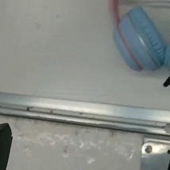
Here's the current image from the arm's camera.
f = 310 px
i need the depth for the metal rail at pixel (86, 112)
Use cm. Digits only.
48.7

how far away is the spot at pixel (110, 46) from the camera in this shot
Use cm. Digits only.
46.6

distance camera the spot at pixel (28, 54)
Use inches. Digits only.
20.4

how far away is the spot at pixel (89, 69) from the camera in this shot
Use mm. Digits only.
481

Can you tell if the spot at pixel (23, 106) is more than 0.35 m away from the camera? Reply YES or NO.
YES

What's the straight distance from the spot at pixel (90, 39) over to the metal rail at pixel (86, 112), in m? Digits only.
0.114

